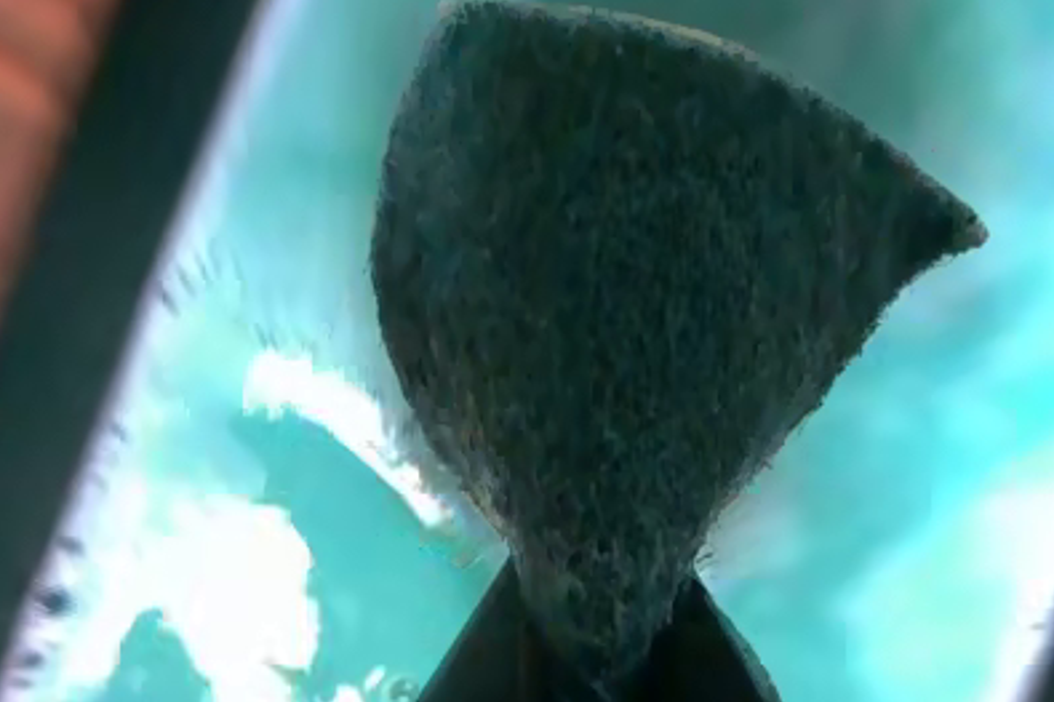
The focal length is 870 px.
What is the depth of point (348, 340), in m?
0.143
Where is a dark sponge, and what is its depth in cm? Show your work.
Location: (657, 233)
Opposite edges: (443, 458), (762, 67)
Apparent span = √((762 − 443)² + (458 − 67)²) = 505 px
True span ≈ 4.8 cm
Distance = focal length × true span / apparent span = 870 × 4.8 / 505 = 8.3 cm
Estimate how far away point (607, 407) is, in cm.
7.6
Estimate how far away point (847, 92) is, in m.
0.151
